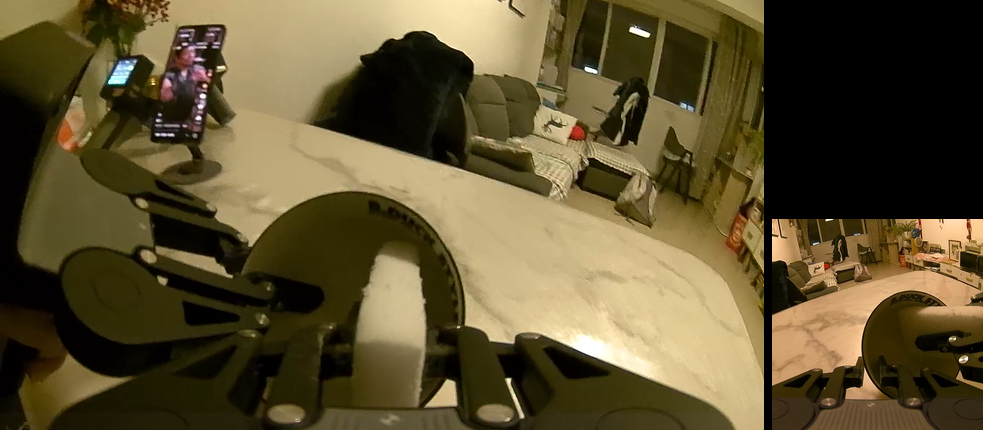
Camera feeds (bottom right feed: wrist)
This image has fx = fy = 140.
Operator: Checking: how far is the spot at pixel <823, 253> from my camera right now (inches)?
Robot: Approx. 178.0 inches.
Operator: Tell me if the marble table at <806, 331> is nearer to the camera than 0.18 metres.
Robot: No.
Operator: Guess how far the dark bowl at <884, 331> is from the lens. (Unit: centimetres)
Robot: Approx. 15.6 centimetres.
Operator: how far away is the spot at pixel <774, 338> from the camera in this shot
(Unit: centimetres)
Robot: Approx. 31.5 centimetres.
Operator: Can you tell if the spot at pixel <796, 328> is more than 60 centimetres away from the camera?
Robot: No.
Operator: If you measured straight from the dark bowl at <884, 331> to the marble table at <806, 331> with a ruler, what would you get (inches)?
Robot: Approx. 9.6 inches.
